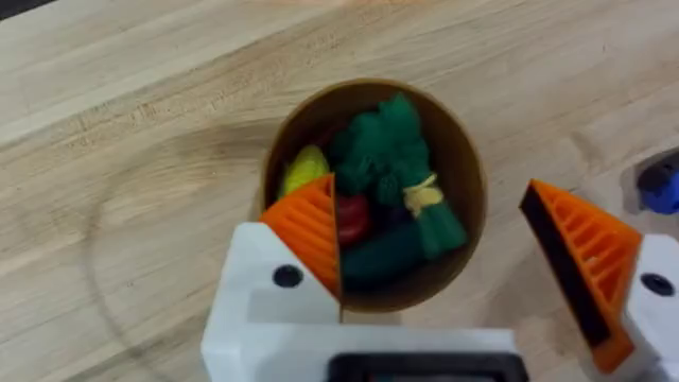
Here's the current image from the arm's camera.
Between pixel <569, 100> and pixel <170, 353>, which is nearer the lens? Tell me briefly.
Pixel <170, 353>, I think.
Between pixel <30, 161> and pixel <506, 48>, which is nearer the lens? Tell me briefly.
Pixel <30, 161>, I think.
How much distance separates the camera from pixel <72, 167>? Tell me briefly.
29.5 cm or so.
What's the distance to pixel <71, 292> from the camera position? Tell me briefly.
29.3 cm from the camera.
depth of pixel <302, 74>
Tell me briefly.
31.8 cm or so.
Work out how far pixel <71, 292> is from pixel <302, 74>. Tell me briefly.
Roughly 24.6 cm.
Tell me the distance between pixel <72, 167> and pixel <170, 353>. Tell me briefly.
16.2 cm or so.
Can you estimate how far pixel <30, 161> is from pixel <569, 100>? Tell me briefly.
~44.8 cm
